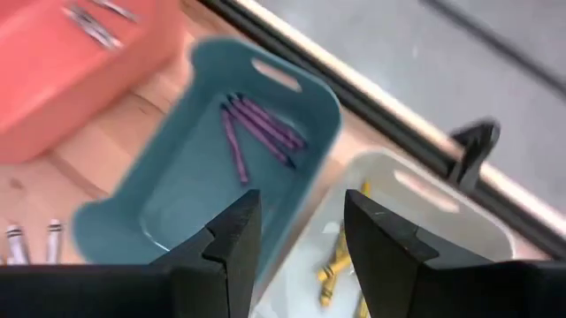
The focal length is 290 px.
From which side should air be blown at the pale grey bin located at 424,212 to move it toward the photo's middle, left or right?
Right.
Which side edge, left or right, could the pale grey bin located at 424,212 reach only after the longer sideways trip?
Left.
